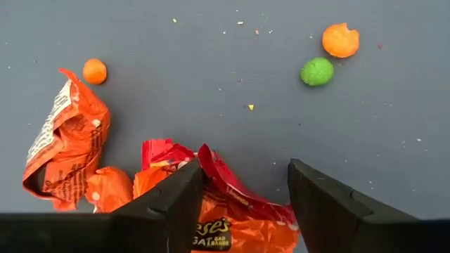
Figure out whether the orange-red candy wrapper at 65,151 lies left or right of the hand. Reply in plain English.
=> In this image, the orange-red candy wrapper at 65,151 sits on the gripper's left.
